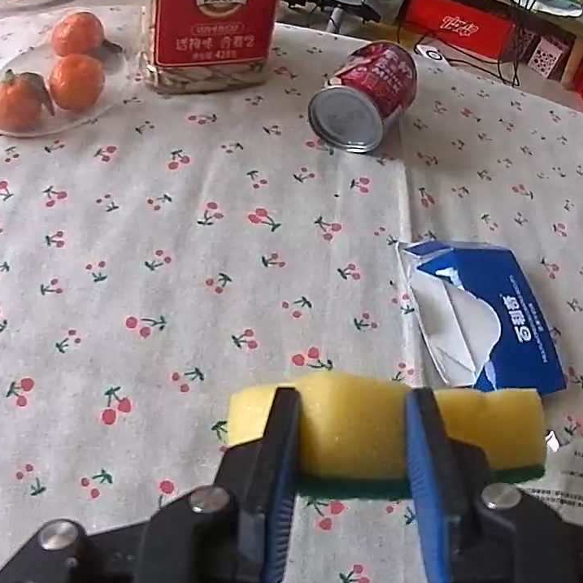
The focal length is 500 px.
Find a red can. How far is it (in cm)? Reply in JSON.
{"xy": [366, 95], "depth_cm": 28.4}
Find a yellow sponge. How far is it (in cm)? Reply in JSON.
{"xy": [353, 419], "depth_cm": 10.6}
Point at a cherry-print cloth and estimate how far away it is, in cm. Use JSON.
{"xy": [23, 334], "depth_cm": 19.4}
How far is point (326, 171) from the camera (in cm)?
30.5
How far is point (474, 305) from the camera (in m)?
0.254
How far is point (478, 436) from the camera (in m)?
0.111
